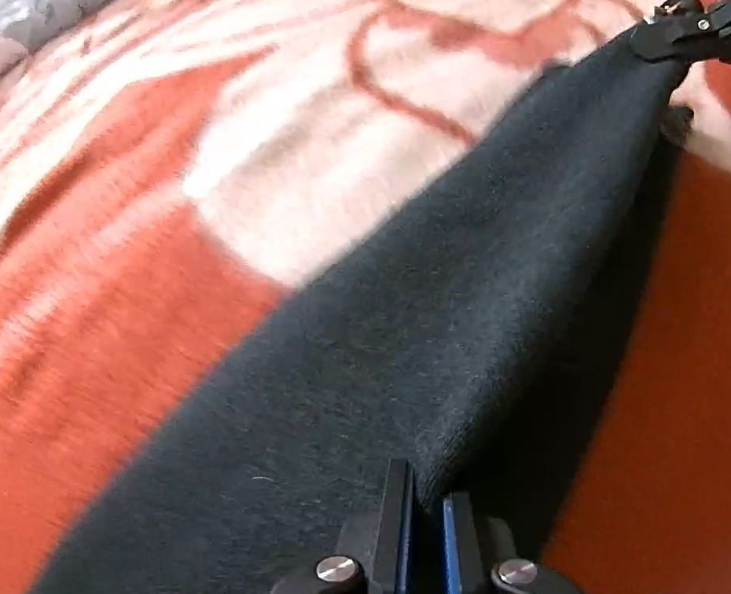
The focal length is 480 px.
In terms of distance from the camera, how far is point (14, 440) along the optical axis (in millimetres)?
224

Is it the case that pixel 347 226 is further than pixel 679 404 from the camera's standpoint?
Yes

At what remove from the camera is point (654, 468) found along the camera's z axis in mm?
154

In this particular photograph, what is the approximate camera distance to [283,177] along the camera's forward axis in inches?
11.44

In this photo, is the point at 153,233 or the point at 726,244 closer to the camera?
the point at 726,244

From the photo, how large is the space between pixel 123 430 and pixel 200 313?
0.238 feet

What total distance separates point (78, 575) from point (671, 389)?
0.798ft

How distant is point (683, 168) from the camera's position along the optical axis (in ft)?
0.801

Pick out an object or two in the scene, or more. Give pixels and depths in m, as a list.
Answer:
- dark pants [436,328]: 0.162 m

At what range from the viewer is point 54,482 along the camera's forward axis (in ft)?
0.673

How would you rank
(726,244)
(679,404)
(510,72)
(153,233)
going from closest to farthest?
1. (679,404)
2. (726,244)
3. (153,233)
4. (510,72)

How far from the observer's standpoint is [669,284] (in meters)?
0.199

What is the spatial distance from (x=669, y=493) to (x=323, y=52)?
0.400 m

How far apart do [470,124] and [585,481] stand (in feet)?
0.733

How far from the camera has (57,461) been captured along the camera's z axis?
211mm

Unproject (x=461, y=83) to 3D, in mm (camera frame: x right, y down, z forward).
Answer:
(64, -155, 320)

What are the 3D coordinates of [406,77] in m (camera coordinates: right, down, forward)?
(0.026, -0.164, 0.335)

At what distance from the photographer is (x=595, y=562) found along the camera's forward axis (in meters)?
0.139
